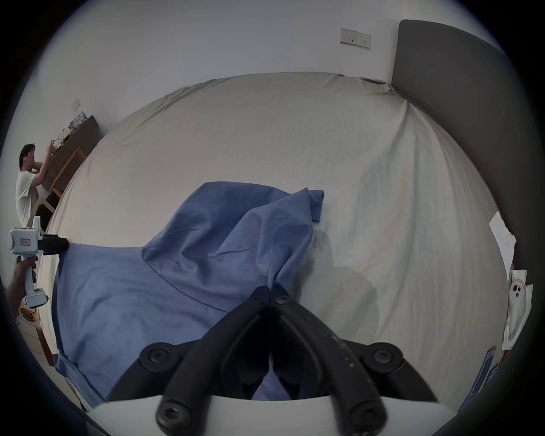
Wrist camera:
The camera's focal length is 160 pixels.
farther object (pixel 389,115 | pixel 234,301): pixel 389,115
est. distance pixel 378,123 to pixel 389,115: 10.8 centimeters
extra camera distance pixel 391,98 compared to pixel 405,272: 28.6 centimeters
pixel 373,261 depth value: 14.9 centimeters
